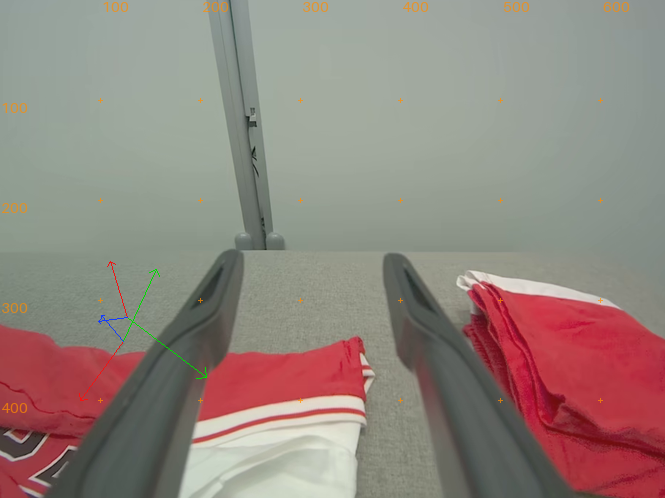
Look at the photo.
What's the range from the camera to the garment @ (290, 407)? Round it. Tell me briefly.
About 9 inches from the camera.

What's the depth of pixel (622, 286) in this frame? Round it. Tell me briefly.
Maybe 15 inches.

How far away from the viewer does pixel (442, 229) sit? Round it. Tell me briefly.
Maybe 29 inches.

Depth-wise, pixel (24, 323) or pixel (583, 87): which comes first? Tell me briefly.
I'd say pixel (24, 323).

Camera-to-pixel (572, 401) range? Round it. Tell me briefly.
Around 8 inches.

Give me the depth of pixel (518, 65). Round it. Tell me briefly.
It's 23 inches away.

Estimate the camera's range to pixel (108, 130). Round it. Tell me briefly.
The camera is 27 inches from pixel (108, 130).

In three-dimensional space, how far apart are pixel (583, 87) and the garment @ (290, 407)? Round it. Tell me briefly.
Roughly 26 inches in a straight line.

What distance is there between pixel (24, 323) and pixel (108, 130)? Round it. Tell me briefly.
Around 19 inches, point to point.

